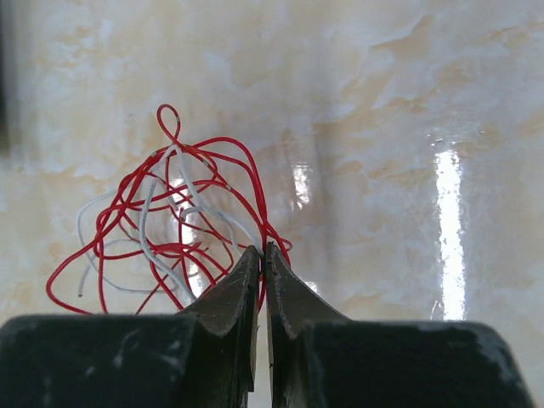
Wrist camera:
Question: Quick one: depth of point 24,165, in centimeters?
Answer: 22.1

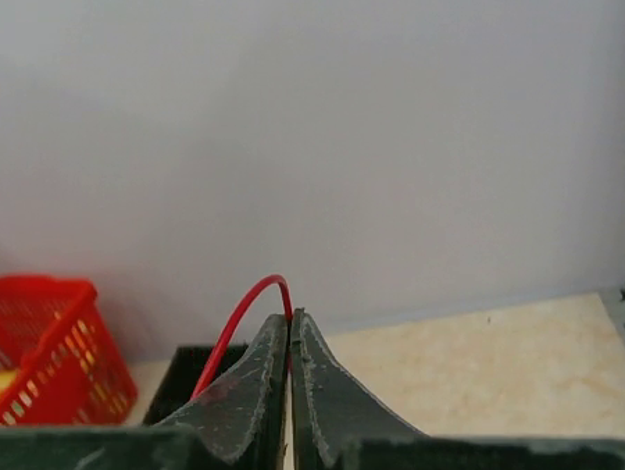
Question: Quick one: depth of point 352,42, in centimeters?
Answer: 64.7

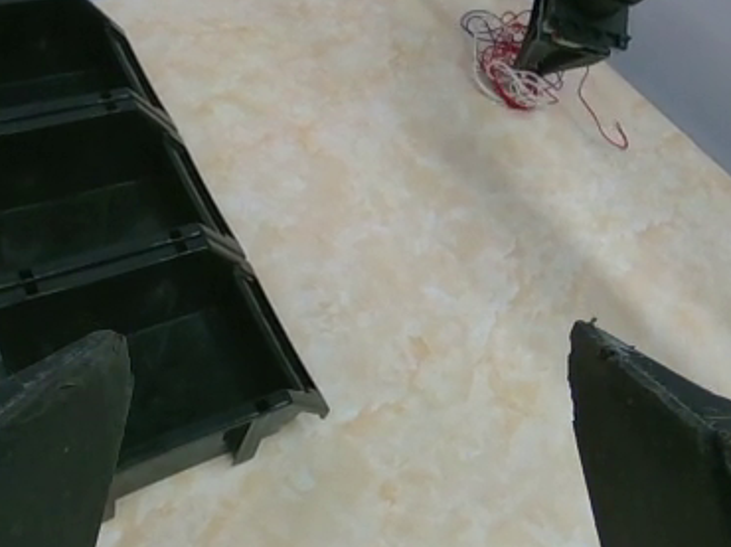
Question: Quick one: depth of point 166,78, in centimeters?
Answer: 64.5

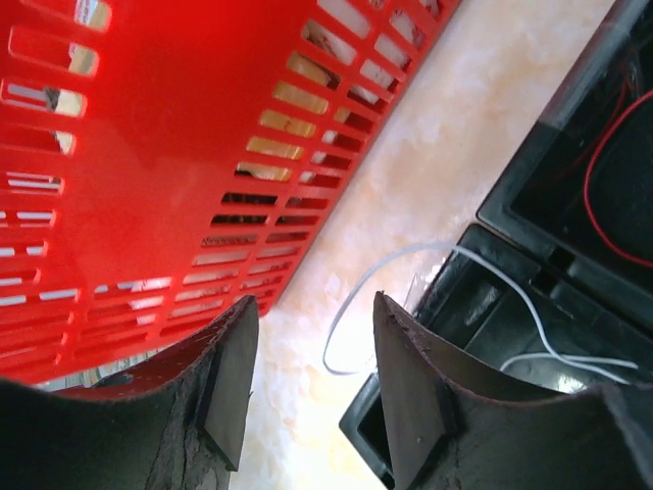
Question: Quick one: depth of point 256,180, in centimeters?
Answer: 22.1

